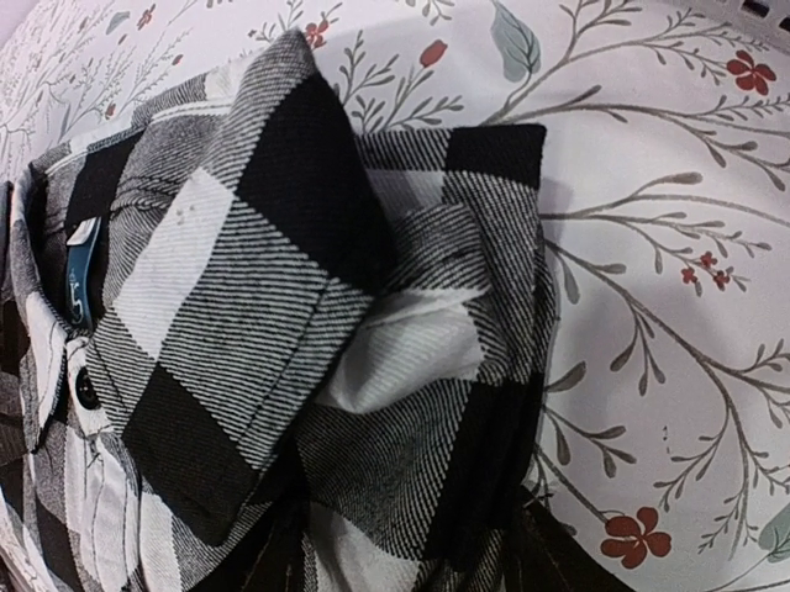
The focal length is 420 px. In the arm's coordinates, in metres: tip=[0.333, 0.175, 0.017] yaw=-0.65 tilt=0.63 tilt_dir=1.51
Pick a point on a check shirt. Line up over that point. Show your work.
Check shirt: pixel (294, 406)
Spot straight below the gripper: (403, 508)
Offset right in the image ≈ -0.005 m
Offset up in the image ≈ 0.033 m
Image right, in the arm's axes = (cos(yaw), sin(yaw)) = (cos(-0.65), sin(-0.65)) = (0.796, -0.605)
Image up, in the arm's axes = (-sin(yaw), cos(yaw)) = (0.605, 0.796)
Move = offset right · image right + offset up · image up = -0.005 · (0.796, -0.605) + 0.033 · (0.605, 0.796) = (0.016, 0.029) m
Goal = tip + move = (0.333, 0.175) + (0.016, 0.029) = (0.349, 0.204) m
Length of the move = √(0.016² + 0.029²) = 0.033 m
Lined up already (within 0.02 m)? 0.033 ≥ 0.02, so no
